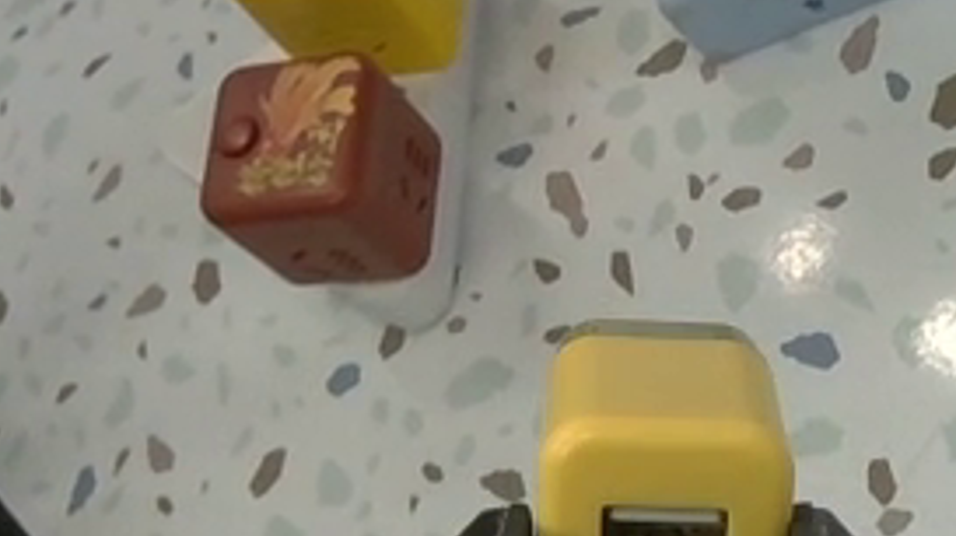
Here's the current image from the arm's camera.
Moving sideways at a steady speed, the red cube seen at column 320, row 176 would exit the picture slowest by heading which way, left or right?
right

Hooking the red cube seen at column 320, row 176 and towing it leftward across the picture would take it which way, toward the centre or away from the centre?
away from the centre

